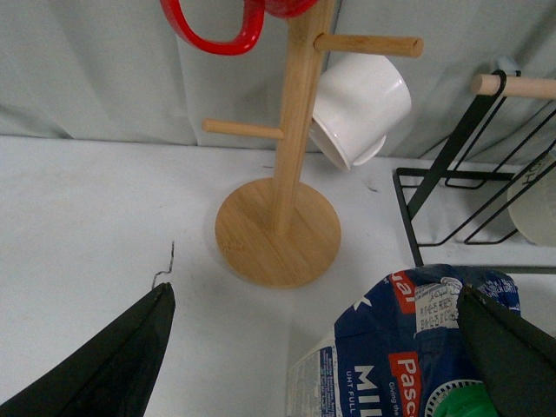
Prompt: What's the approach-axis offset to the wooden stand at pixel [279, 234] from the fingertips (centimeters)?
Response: 20.6 centimeters from the fingertips.

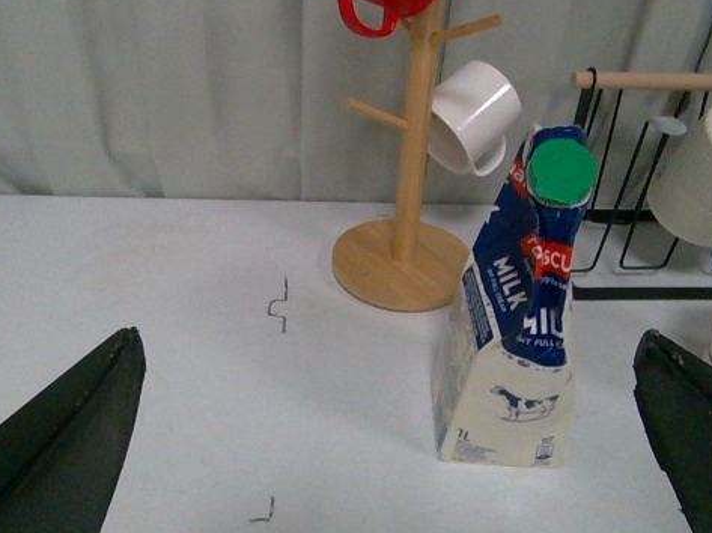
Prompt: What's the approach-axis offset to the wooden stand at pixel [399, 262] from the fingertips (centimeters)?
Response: 35.5 centimeters from the fingertips.

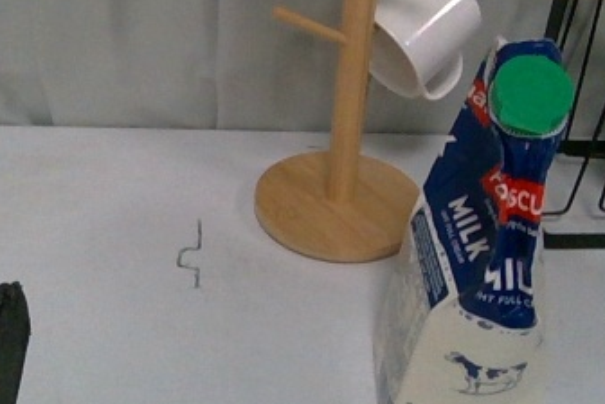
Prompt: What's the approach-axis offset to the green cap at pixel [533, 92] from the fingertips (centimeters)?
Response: 17.1 centimeters from the fingertips.

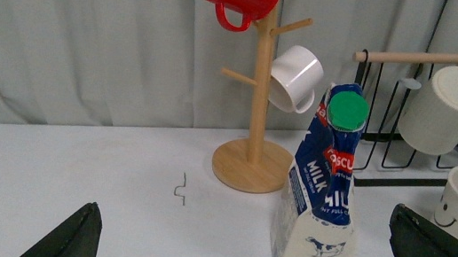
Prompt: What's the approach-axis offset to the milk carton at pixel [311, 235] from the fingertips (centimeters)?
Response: 15.0 centimeters from the fingertips.

